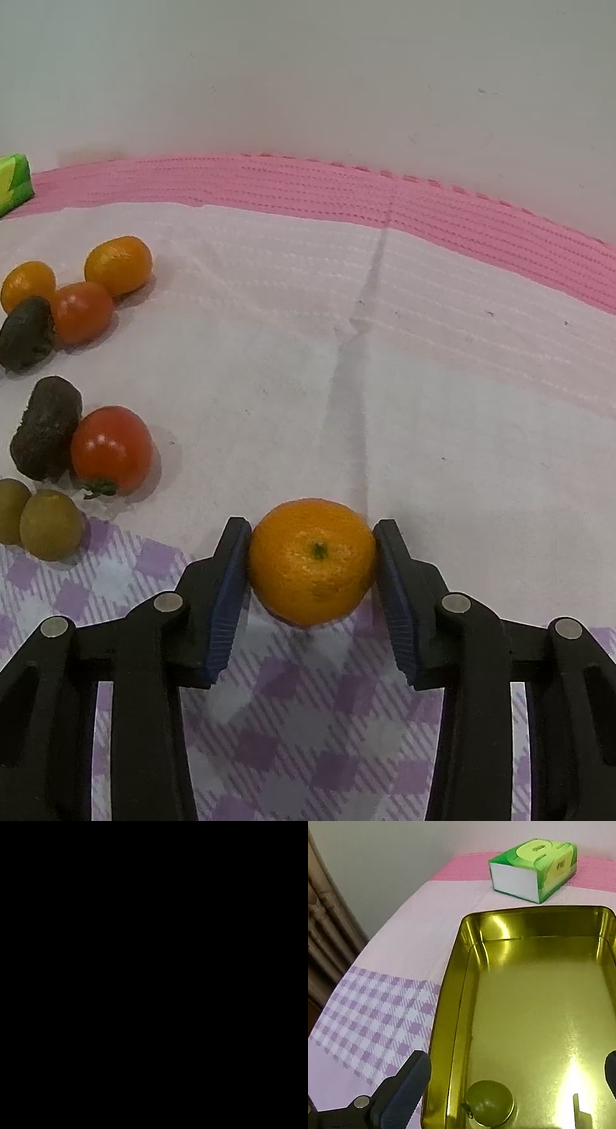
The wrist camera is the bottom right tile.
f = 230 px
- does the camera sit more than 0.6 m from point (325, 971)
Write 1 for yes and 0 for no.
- 1
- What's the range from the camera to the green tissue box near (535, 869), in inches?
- 11.3 in
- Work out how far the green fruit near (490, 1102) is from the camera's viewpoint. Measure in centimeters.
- 14.6 cm
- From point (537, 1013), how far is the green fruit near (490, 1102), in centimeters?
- 10.1 cm
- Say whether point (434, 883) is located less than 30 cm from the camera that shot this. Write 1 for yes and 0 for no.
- 0
